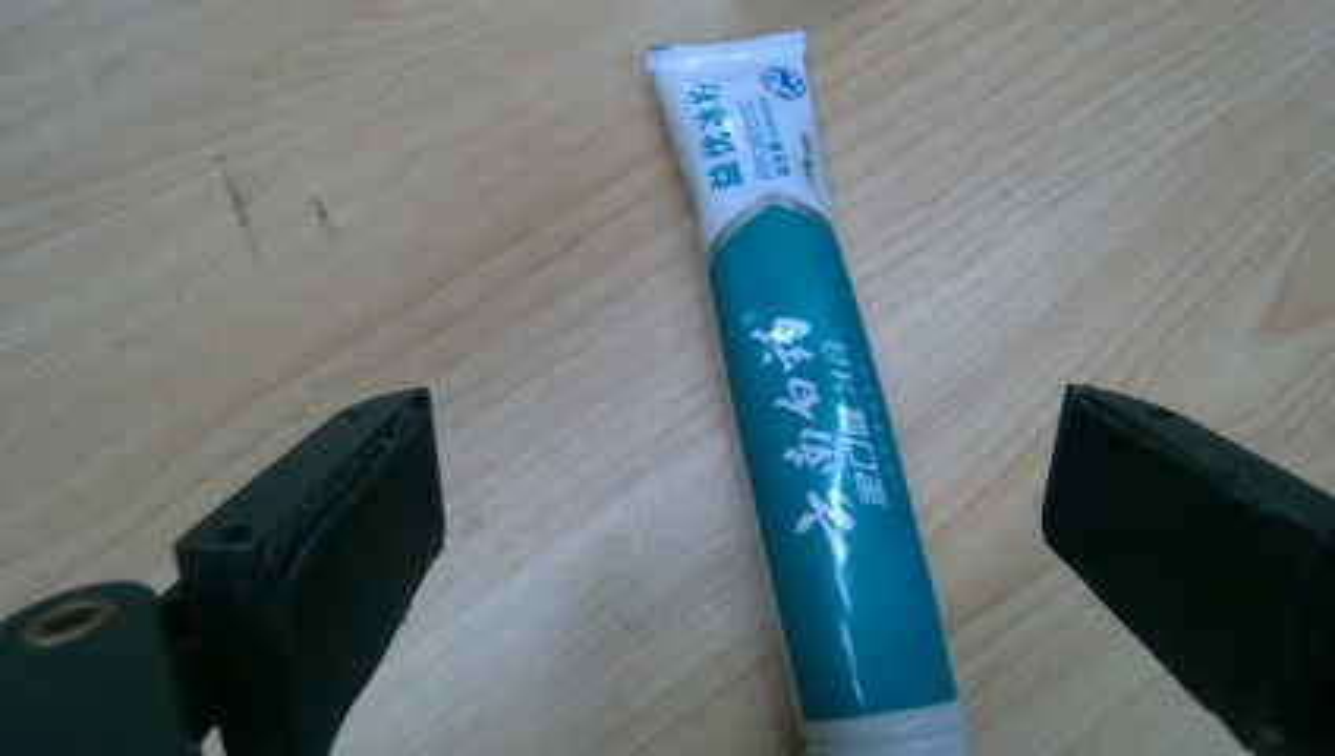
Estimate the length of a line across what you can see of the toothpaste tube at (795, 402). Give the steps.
Actual span ≈ 3.0 cm
Edges: (739, 416), (877, 384)
Apparent span = √((877 − 739)² + (416 − 384)²) = 142 px
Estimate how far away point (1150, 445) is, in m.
0.08
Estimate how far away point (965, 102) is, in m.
0.19
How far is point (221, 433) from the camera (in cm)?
17.3
